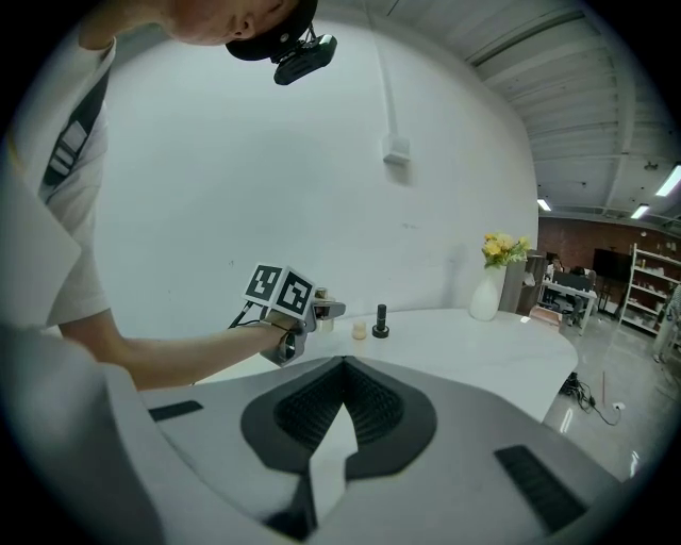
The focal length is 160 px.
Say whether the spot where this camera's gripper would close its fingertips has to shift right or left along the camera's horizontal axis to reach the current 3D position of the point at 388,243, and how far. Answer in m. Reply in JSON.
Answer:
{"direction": "right", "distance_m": 0.161}

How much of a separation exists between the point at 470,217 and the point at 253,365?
100.8 centimetres

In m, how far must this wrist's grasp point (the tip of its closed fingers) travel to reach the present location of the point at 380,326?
0.355

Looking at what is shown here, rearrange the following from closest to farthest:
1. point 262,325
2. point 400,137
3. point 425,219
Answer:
point 262,325 → point 400,137 → point 425,219

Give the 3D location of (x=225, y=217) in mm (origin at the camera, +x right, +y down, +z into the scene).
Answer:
(-329, -161, 374)

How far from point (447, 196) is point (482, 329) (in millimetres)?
531

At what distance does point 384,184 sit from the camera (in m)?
0.482

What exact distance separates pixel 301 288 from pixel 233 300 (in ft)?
1.087

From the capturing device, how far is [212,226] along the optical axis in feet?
1.205

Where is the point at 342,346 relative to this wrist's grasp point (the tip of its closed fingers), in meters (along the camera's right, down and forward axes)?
(0.003, 0.134, 0.299)

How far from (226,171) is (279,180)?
15.8 cm

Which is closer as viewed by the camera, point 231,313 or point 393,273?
point 231,313

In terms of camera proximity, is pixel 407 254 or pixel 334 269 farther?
pixel 407 254

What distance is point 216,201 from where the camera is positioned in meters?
0.356

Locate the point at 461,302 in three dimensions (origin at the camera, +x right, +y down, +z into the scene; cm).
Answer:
(61.7, 14.2, 73.1)

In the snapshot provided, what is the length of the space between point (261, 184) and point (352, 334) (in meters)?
0.493

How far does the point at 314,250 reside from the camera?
467mm

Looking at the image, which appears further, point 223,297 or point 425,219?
point 425,219

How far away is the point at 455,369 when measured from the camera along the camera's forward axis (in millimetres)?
292

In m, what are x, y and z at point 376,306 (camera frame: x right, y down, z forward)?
(0.118, 0.110, 0.573)

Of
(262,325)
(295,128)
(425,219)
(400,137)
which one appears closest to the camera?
(262,325)

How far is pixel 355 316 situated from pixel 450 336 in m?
0.313

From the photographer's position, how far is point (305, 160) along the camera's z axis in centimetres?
40.1

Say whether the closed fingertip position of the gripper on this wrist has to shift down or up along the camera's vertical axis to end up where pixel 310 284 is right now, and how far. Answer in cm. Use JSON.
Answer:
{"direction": "up", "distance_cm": 3.9}

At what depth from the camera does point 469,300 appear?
75.5 centimetres

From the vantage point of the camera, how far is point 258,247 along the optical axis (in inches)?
16.49

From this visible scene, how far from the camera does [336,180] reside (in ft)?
1.440
